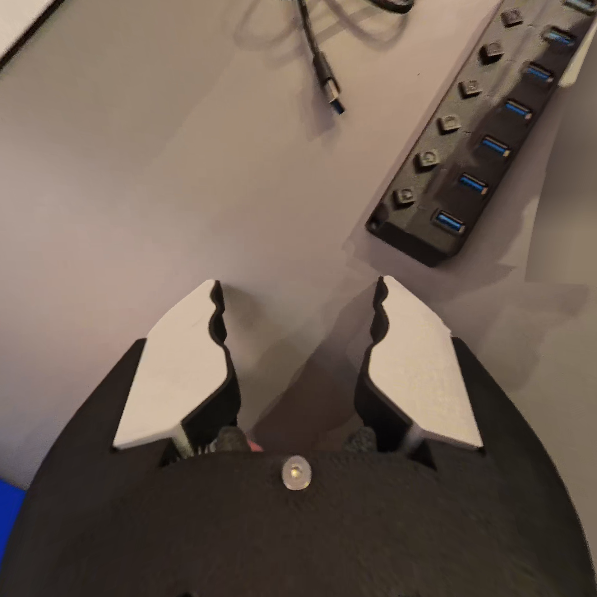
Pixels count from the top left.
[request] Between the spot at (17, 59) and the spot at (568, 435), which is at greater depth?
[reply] The spot at (17, 59)
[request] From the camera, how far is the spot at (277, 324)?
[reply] Around 0.142 m
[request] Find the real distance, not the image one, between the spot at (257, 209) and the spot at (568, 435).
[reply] Around 0.208 m
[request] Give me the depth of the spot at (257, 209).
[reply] Around 0.148 m
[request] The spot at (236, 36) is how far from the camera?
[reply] Around 0.156 m
